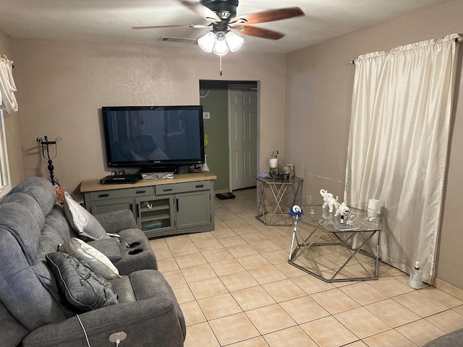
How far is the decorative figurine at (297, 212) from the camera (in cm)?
325.0
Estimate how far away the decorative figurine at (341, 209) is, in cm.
313.7
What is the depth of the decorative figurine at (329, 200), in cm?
331.8
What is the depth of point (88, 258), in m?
1.964
